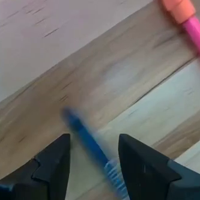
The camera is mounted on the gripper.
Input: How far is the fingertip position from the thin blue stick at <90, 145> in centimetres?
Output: 0.5
